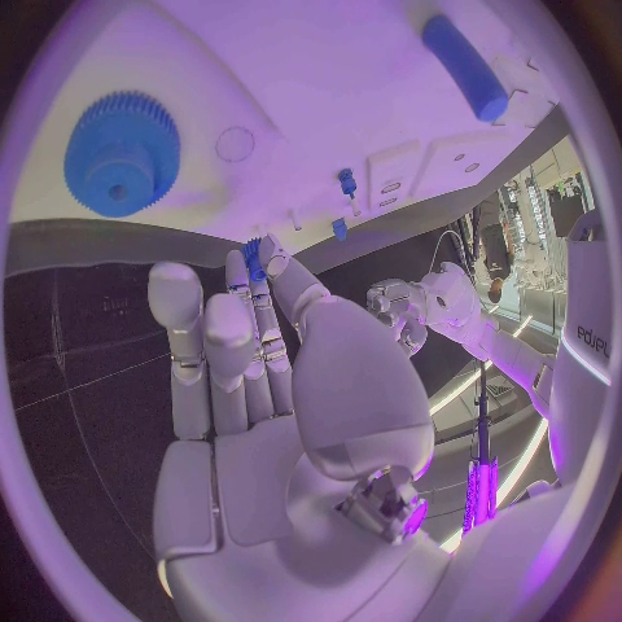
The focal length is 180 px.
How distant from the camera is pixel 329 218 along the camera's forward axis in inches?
9.40

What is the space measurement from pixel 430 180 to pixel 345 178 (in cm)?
13.3

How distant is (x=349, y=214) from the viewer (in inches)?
9.54

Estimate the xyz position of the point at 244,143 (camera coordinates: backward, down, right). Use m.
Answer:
(-0.082, -0.079, -0.036)

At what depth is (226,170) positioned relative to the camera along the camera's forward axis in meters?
0.096

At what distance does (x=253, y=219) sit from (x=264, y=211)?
1.6 cm

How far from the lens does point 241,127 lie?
0.233ft

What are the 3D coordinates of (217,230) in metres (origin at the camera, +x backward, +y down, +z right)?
(-0.163, -0.068, -0.093)

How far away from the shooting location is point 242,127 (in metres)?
0.071

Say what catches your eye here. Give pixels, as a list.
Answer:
- blue toothed gear (121, 154)

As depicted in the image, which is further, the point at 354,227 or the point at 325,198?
the point at 354,227

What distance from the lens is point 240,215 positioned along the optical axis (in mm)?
156

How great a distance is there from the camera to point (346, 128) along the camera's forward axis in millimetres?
90

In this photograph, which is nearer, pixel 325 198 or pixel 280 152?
pixel 280 152

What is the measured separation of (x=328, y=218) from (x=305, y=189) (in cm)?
9.2

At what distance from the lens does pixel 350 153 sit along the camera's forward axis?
0.117 metres

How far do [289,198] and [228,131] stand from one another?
0.093m

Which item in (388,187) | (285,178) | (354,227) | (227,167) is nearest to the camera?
(227,167)
